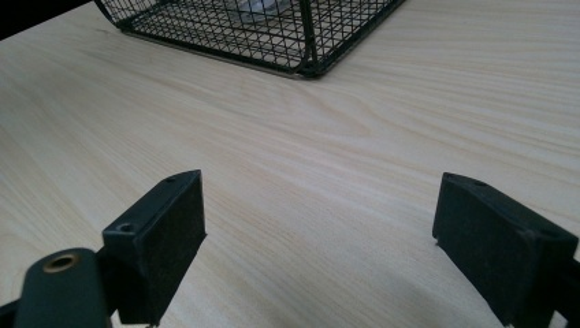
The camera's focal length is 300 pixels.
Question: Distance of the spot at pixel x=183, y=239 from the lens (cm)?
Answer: The depth is 7.9 centimetres.

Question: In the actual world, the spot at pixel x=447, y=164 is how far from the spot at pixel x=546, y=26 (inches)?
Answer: They're about 6.2 inches apart.

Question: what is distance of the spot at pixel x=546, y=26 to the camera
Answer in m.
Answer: Close to 0.212 metres.

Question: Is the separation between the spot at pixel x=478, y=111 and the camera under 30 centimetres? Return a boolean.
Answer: True

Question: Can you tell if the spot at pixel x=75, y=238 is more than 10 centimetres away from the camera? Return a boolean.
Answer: True

